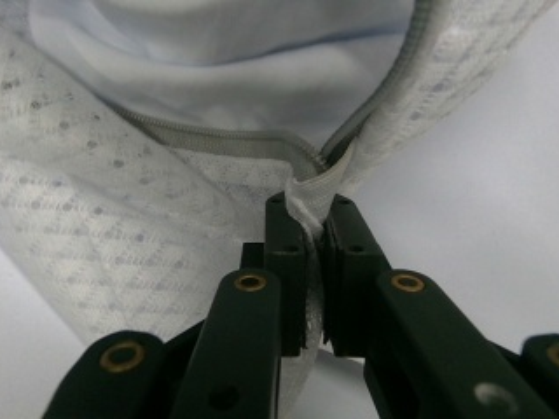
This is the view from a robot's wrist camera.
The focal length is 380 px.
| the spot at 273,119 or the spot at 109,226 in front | the spot at 109,226 |
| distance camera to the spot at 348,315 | 7.7 centimetres |
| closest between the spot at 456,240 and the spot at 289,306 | the spot at 289,306 |
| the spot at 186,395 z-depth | 4.6 centimetres |
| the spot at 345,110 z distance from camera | 13.9 centimetres |
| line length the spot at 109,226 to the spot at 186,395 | 7.7 centimetres |
